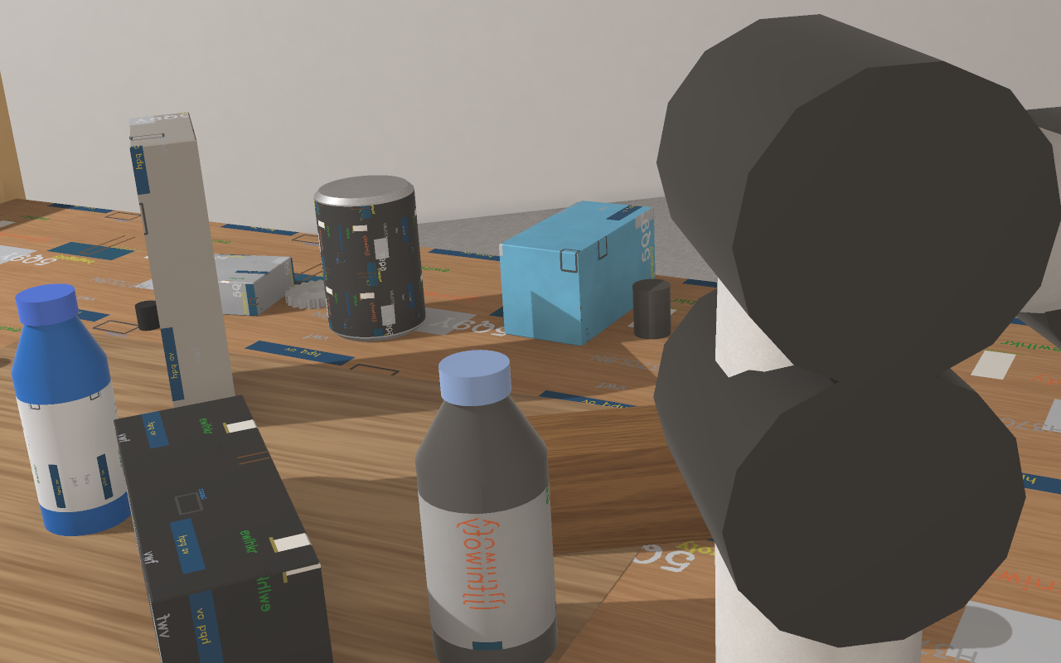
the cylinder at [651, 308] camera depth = 0.924 meters
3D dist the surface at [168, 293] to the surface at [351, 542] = 0.214 meters
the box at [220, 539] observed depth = 0.549 meters
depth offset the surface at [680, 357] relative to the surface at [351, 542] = -0.259 meters
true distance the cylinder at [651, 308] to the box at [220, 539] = 0.447 meters
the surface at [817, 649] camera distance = 0.398 meters
